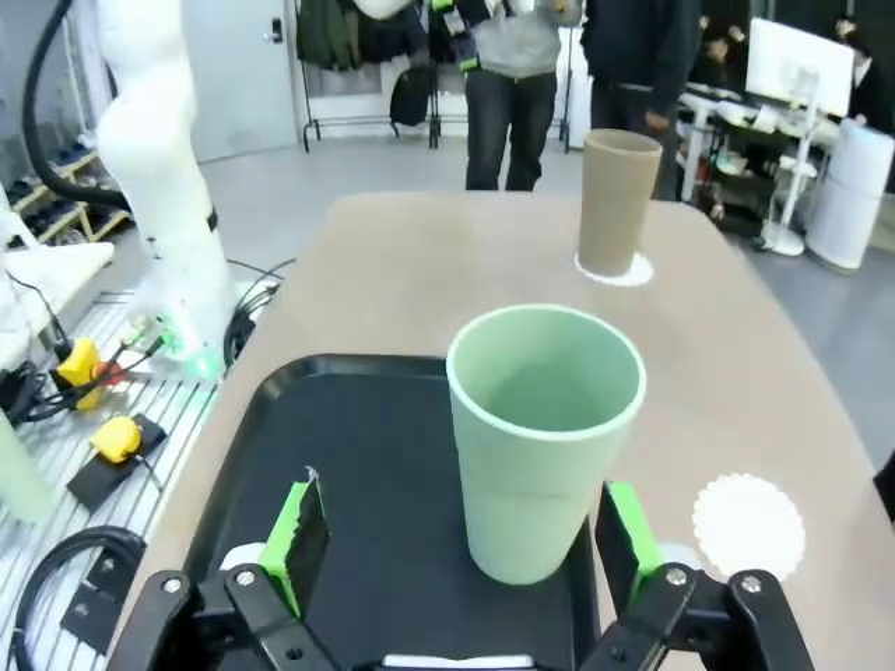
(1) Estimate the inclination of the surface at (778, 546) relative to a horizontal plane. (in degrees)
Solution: 0 degrees.
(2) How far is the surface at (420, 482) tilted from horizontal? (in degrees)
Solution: 0 degrees.
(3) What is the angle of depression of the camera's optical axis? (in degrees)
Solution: 38 degrees.
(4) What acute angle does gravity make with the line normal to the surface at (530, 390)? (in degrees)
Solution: 90 degrees.
